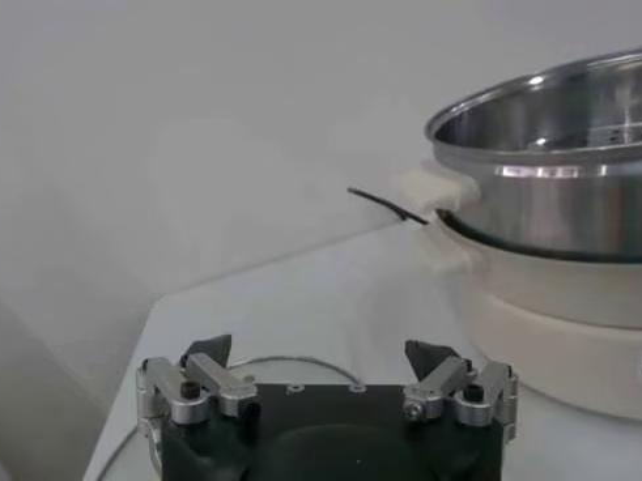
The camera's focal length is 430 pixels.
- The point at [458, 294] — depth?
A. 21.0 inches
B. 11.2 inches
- A.
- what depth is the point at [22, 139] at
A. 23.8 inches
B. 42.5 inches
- A.
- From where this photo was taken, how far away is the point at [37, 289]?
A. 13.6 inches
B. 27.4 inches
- B.
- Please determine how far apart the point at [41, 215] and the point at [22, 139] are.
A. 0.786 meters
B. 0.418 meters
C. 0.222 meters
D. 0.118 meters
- D.
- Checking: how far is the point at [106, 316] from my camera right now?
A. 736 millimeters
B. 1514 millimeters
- A.
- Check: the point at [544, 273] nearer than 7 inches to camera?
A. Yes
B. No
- B.
